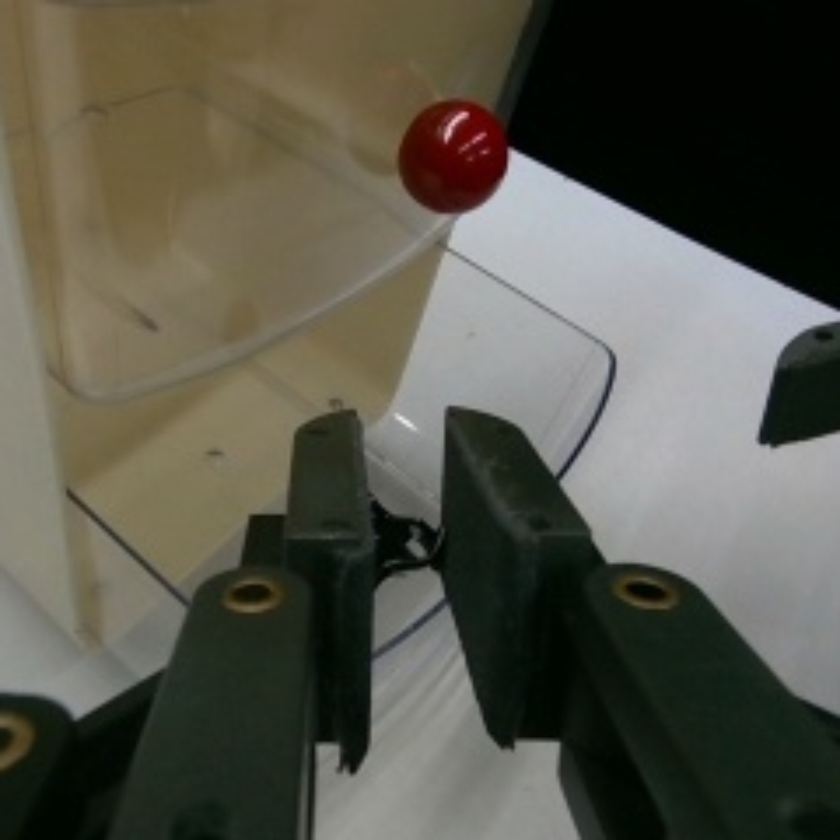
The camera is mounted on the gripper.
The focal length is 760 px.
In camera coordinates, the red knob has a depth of 0.114 m.
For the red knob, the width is 0.016 m.
